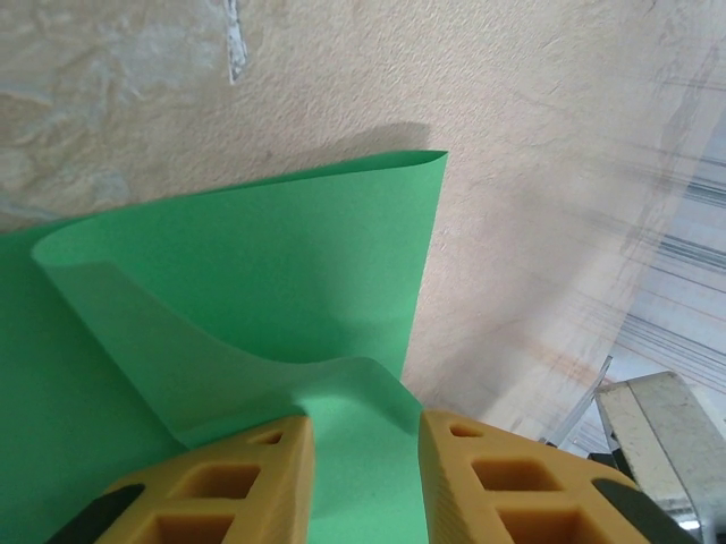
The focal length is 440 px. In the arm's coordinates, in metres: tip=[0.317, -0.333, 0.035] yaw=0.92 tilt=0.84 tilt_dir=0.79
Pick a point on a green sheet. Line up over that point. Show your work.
Green sheet: pixel (175, 323)
Spot straight below the gripper: (343, 416)
Gap right in the image ≈ -0.026 m
Gap up in the image ≈ 0.036 m
Image right, in the arm's axes = (cos(yaw), sin(yaw)) = (cos(0.92), sin(0.92)) = (0.606, 0.796)
Image up, in the arm's axes = (-sin(yaw), cos(yaw)) = (-0.796, 0.606)
Move = gap right · image right + gap up · image up = -0.026 · (0.606, 0.796) + 0.036 · (-0.796, 0.606) = (-0.044, 0.001) m
New position = tip + move = (0.317, -0.333) + (-0.044, 0.001) = (0.273, -0.332) m
Distance to move = √((-0.044)² + 0.001²) = 0.044 m
Lined up before the move (within 0.02 m)? 0.044 ≥ 0.02, so no
